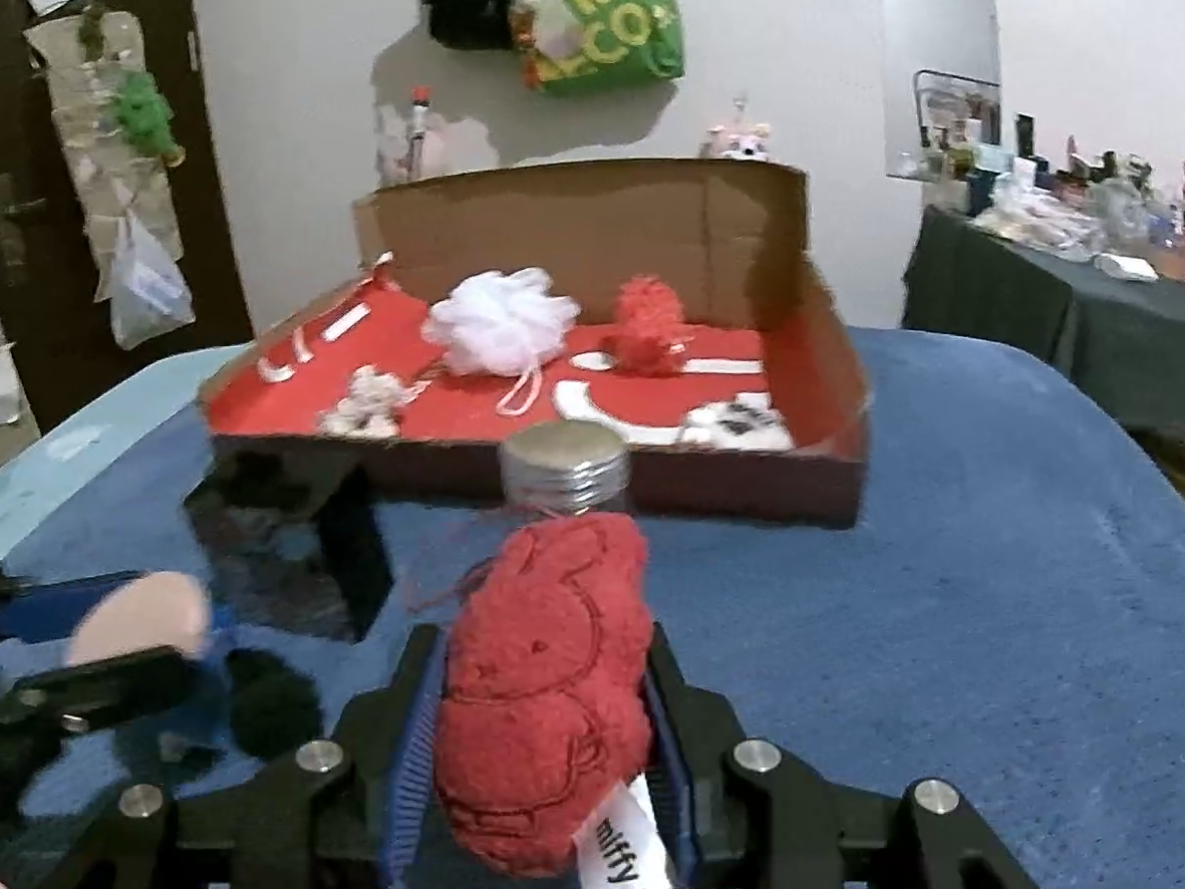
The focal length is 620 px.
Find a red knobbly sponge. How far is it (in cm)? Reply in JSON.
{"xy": [541, 714], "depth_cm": 9.5}
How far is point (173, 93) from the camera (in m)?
1.189
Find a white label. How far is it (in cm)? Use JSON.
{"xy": [624, 868], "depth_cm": 8.2}
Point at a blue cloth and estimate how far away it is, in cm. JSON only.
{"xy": [1025, 623], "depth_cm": 18.6}
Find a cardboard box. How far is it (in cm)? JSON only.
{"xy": [719, 230], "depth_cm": 42.5}
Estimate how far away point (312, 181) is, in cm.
140.5
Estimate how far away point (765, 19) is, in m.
0.938
